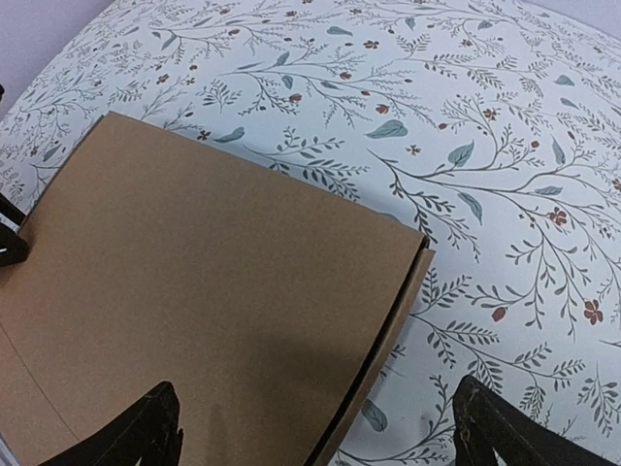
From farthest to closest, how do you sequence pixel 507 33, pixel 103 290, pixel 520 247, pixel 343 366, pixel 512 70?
pixel 507 33 → pixel 512 70 → pixel 520 247 → pixel 103 290 → pixel 343 366

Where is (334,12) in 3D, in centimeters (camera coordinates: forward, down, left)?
(34.3, -26.7, -2.7)

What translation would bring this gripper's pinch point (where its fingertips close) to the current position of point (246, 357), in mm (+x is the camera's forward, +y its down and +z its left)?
(39, 1, 29)

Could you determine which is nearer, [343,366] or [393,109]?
[343,366]

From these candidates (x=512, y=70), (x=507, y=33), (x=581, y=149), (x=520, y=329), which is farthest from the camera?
(x=507, y=33)

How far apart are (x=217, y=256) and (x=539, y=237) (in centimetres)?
21.2

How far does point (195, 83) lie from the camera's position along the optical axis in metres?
0.31

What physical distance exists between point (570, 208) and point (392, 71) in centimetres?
19.9

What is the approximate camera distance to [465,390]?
3.40 inches

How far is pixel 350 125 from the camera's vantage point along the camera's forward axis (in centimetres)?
25.8

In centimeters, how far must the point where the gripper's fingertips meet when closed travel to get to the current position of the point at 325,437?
3.9

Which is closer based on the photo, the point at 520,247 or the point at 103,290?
the point at 103,290

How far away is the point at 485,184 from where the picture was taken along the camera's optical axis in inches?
8.67

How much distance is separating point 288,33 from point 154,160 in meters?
0.24

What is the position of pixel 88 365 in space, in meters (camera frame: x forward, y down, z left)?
(0.136, 0.070, 0.117)

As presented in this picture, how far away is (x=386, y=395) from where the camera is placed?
172 mm

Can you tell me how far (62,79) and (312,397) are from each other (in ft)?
1.92

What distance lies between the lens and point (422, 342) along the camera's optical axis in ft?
0.60

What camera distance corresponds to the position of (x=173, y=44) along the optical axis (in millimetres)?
364

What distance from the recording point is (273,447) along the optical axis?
0.378ft

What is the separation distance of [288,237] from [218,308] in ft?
0.15

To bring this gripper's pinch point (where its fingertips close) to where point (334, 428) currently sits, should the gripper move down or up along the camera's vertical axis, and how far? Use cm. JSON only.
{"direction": "down", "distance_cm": 2.8}

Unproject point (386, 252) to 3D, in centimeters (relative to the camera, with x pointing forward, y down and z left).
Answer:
(14.5, 1.0, -3.3)

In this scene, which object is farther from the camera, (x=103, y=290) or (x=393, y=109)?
(x=393, y=109)

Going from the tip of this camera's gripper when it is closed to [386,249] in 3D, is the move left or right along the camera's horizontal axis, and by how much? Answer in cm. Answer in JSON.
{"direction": "right", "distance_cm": 3.2}

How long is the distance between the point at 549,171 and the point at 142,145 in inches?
12.09

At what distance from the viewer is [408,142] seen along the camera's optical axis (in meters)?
0.24
